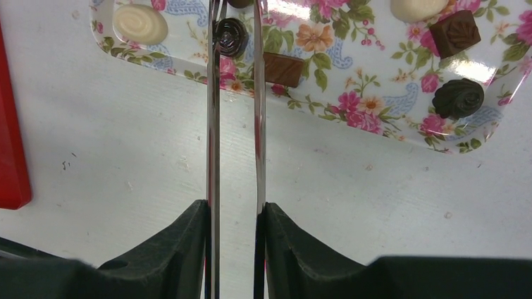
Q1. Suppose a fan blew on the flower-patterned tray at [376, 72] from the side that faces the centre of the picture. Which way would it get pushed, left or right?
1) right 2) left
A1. 1

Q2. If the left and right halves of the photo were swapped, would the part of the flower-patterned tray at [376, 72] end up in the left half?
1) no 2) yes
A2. 2

